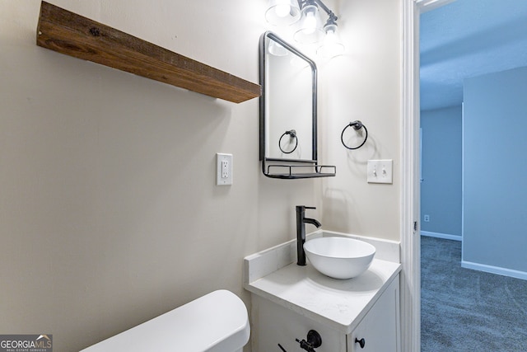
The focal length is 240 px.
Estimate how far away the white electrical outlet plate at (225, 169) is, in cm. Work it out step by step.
Endpoints: (224, 153), (224, 185)
Actual span ~ 12.3 cm
Span in pixels = 185 - 153 = 32 px
Depth = focal length * actual span / span in pixels = 240 * 12.3 / 32 = 92.2 cm
